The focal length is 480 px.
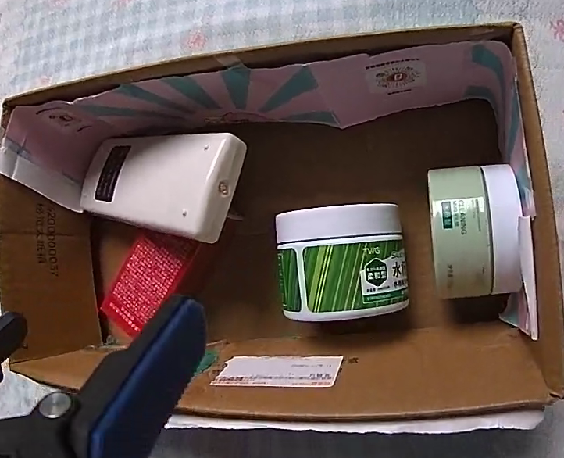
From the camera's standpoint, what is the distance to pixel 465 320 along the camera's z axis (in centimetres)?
25.8

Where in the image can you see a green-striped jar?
(343, 264)

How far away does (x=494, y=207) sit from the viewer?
0.21 metres

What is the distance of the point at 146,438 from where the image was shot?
9.3 cm

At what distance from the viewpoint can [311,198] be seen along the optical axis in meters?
0.28

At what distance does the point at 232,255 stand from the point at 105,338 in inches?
4.86

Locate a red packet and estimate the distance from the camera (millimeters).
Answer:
[142, 274], 287 millimeters

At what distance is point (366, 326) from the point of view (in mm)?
274

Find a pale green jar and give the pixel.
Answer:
[472,232]

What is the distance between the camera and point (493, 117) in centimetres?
24.5

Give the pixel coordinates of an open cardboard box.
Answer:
(544, 225)

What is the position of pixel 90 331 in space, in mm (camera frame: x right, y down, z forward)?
(-139, 75, 316)

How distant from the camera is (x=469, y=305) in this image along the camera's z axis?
256 millimetres

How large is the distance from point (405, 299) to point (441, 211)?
2.10 inches

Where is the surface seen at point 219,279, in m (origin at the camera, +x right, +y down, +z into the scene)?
(-0.040, 0.032, 0.302)

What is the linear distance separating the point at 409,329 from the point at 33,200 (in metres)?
0.25

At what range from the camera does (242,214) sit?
0.971 ft
